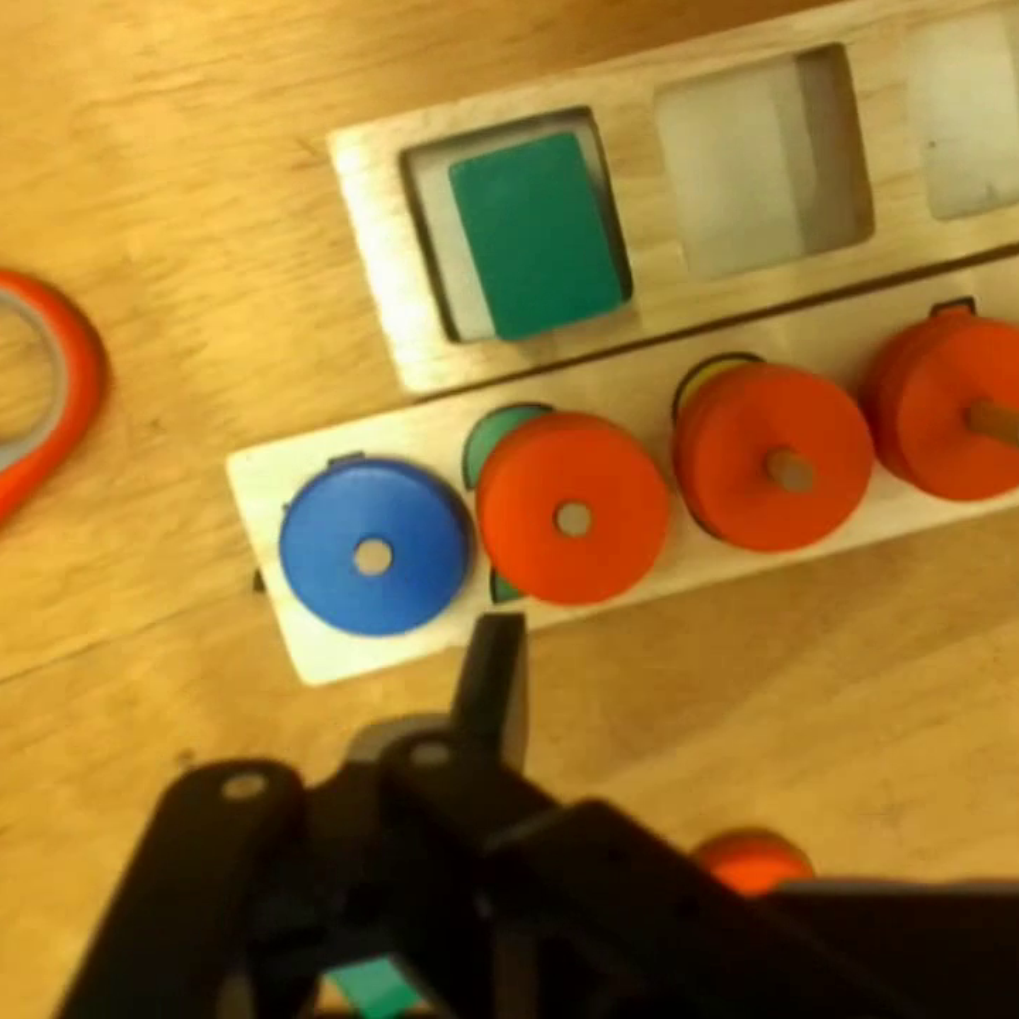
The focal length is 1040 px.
### Consider two statements: the green block at column 538, row 234 is to the right of the blue disc, and the green block at column 538, row 234 is to the left of the blue disc. Which statement fails, the first claim or the second claim?
the second claim

### If the arm was aimed at the green block at column 538, row 234 but stopped at the blue disc, on which side of its target did it miss, right or left?
left

### If you rotated this photo by 180 degrees, would the green block at column 538, row 234 be the higher of the two, compared with the blue disc?
no

